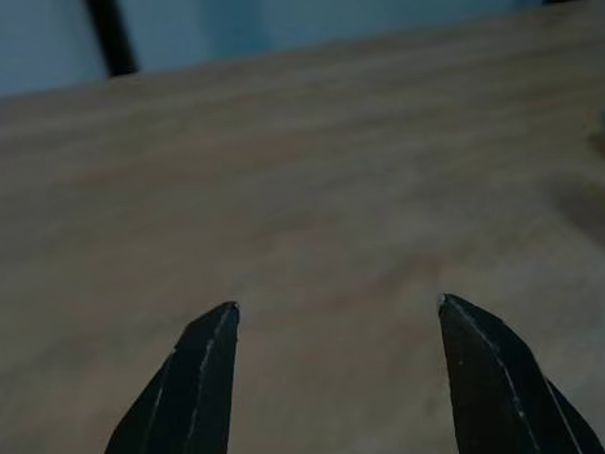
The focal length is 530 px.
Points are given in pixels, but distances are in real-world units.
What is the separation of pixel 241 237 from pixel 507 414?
24.5cm

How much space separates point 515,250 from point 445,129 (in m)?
0.151

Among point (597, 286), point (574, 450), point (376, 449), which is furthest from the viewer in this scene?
point (597, 286)

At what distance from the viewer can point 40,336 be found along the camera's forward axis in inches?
10.03

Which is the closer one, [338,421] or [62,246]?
[338,421]

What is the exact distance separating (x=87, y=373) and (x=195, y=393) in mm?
181

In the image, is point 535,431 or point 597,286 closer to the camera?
point 535,431

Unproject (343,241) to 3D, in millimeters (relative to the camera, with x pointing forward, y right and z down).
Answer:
(296, 23, 8)

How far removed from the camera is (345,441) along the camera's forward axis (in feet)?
0.635

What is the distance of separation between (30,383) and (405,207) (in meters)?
0.221

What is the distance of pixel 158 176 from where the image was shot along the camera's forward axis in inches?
15.11

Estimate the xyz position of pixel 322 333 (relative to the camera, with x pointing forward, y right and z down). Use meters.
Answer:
(0.240, 0.009, 0.049)

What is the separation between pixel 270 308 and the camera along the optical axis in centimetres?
25.6

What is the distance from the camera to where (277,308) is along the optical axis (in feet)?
0.839

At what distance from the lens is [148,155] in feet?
1.359

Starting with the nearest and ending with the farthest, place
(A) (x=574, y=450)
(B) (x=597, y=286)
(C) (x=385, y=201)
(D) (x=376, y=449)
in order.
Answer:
(A) (x=574, y=450) → (D) (x=376, y=449) → (B) (x=597, y=286) → (C) (x=385, y=201)

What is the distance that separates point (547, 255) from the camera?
272 mm

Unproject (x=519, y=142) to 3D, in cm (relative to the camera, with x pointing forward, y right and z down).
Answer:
(37.6, 15.4, -6.0)

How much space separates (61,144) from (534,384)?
1.483ft

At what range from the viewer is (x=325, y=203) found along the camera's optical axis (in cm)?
33.2

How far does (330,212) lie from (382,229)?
36 millimetres

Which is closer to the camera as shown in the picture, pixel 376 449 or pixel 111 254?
pixel 376 449

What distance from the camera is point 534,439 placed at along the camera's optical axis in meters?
0.068
